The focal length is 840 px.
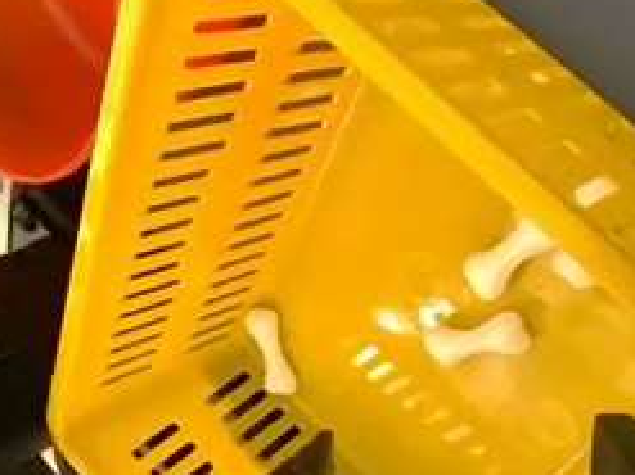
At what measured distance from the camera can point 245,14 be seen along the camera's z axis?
0.459 feet

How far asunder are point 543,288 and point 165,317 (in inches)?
3.53

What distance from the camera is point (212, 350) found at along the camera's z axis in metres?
0.225

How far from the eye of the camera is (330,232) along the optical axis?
197 mm

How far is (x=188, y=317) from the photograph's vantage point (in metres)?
0.206

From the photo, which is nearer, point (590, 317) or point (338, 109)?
point (590, 317)

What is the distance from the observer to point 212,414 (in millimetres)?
223

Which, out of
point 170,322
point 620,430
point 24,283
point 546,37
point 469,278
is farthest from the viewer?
point 24,283

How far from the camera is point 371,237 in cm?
18.9

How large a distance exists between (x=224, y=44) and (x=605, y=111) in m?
0.064

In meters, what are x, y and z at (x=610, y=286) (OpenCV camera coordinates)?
(0.032, 0.005, 0.089)

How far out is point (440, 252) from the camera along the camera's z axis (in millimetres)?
176

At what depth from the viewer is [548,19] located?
0.146 m

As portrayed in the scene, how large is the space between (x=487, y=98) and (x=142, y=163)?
0.227 ft

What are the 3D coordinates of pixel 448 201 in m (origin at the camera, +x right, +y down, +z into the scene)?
(0.027, -0.007, 0.171)

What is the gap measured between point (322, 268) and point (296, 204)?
0.72 inches

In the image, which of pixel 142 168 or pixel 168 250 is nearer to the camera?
pixel 142 168

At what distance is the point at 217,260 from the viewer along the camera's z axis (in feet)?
0.635

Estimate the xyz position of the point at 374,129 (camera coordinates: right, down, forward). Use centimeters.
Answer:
(1.2, -2.2, 17.7)

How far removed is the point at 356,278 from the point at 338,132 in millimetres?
35

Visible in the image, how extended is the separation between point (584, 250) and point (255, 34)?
77 millimetres

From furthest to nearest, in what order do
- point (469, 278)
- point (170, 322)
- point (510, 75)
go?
point (170, 322), point (469, 278), point (510, 75)

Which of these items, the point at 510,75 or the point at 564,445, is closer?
the point at 510,75
